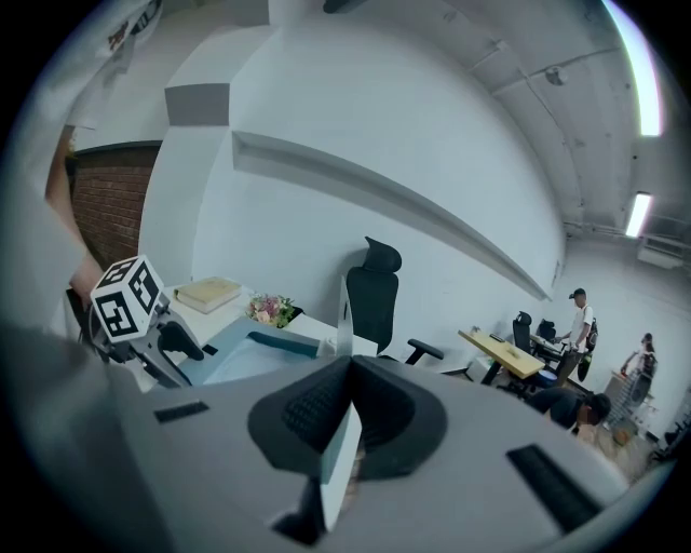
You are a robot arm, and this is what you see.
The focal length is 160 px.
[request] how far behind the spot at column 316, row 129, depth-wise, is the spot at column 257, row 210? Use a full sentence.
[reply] The spot at column 257, row 210 sits deeper in the scene than the spot at column 316, row 129, by 0.161 meters.
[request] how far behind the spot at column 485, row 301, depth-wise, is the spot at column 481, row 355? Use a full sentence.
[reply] The spot at column 481, row 355 sits deeper in the scene than the spot at column 485, row 301, by 0.349 meters.
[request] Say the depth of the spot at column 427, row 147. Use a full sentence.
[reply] Looking through the camera, the spot at column 427, row 147 is about 0.779 meters away.
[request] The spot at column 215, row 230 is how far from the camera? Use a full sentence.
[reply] The camera sees the spot at column 215, row 230 at a depth of 0.707 meters.
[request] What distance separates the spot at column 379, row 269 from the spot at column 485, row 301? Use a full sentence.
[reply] The actual distance between the spot at column 379, row 269 and the spot at column 485, row 301 is close to 1.543 meters.
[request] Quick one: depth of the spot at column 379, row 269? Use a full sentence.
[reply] In this image, the depth of the spot at column 379, row 269 is roughly 0.900 meters.
